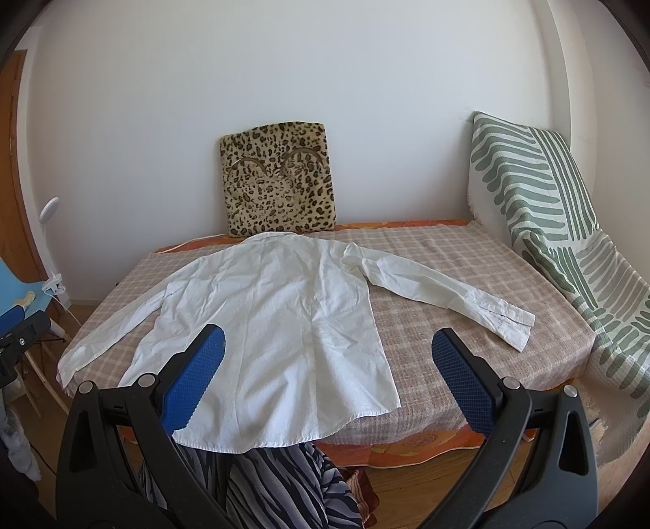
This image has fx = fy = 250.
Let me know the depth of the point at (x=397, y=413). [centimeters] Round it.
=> Approximately 26 cm.
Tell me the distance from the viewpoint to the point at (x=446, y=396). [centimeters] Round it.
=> 27 cm from the camera.
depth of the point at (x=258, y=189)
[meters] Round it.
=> 0.78 m, roughly.
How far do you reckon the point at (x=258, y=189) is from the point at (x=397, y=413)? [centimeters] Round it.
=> It comes to 73 cm.
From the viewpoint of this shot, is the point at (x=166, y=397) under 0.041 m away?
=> no
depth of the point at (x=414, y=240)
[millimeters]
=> That's 676 mm.
